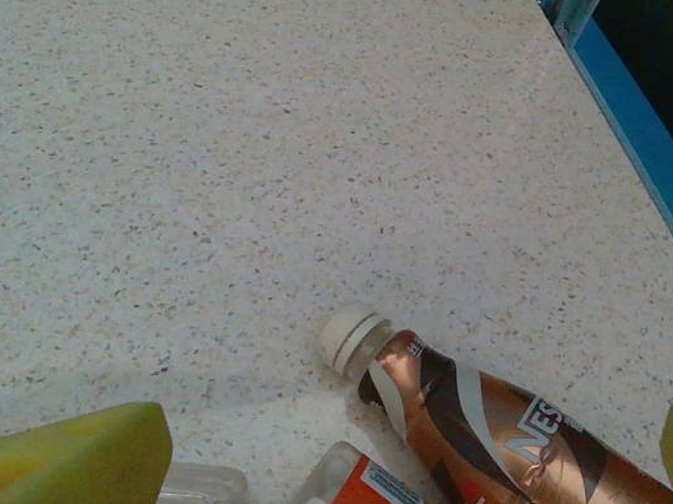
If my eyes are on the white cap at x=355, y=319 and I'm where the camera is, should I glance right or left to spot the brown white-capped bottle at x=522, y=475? right
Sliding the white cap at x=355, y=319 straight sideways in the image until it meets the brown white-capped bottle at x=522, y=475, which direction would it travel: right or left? right
